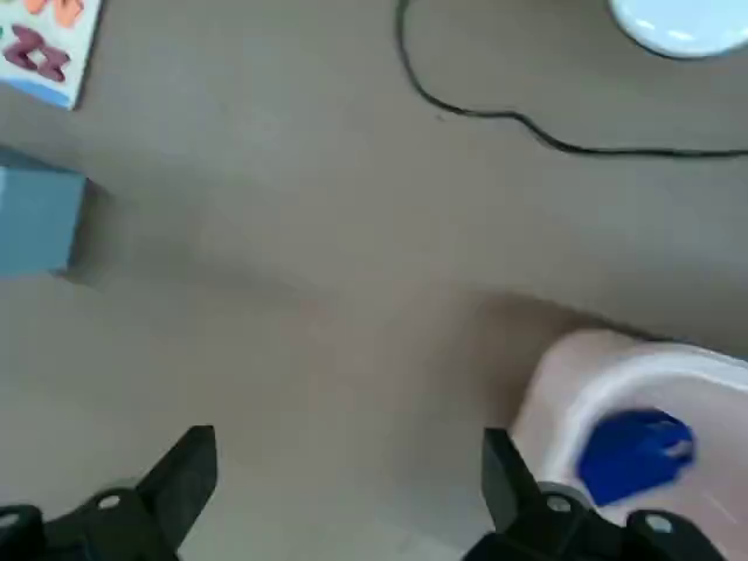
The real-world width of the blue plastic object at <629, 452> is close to 7 centimetres.
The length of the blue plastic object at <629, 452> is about 10 centimetres.
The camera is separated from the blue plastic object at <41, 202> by 37 centimetres.
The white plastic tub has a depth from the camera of 27 centimetres.
